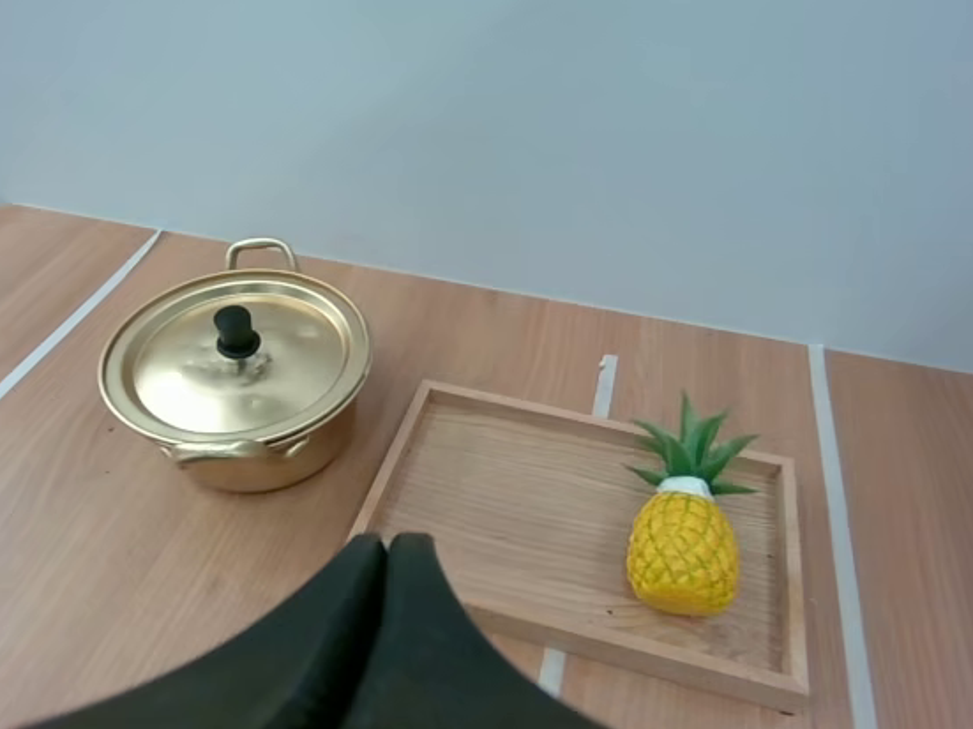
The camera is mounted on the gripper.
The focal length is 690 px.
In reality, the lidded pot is 169 mm wide.
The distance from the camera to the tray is 447 mm.
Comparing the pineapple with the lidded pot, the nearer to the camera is the pineapple.
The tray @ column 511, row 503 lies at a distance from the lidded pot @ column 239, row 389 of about 187 mm.
